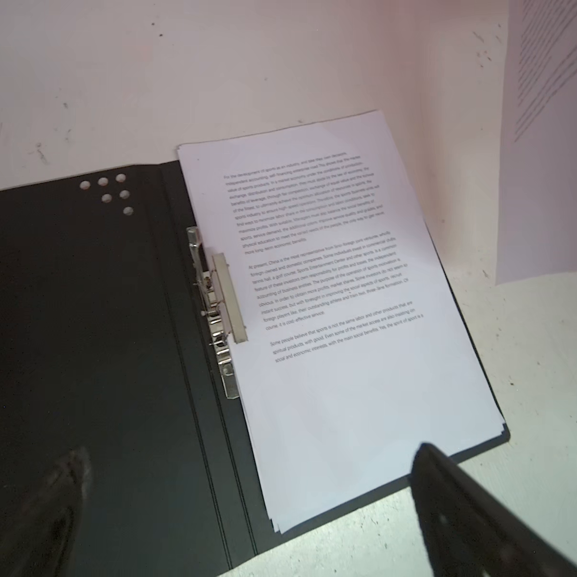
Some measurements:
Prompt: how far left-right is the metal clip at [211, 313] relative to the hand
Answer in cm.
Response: 2.7 cm to the left

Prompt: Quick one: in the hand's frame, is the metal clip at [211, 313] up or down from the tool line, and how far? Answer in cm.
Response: 5.4 cm down

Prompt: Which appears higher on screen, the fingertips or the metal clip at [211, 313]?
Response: The metal clip at [211, 313]

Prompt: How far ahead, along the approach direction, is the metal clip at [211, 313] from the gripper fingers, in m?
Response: About 0.169 m

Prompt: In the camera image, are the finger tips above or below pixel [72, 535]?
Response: Above

